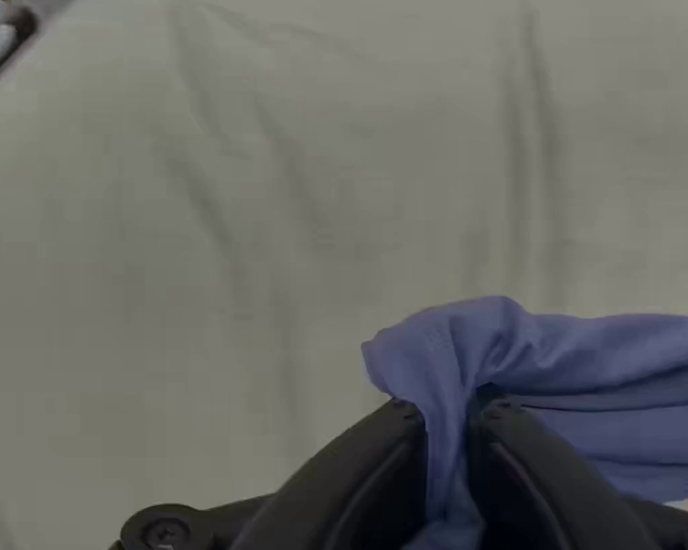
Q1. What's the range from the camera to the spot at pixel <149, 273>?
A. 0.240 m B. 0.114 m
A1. A

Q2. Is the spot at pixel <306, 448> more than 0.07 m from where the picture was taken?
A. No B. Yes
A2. B

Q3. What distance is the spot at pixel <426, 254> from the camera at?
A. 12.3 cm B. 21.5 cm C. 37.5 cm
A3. B

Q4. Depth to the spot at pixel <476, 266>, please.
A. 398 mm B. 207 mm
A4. B

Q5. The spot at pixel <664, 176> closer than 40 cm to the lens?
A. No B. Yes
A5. B

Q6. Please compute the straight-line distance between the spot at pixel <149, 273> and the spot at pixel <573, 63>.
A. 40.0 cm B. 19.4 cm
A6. A

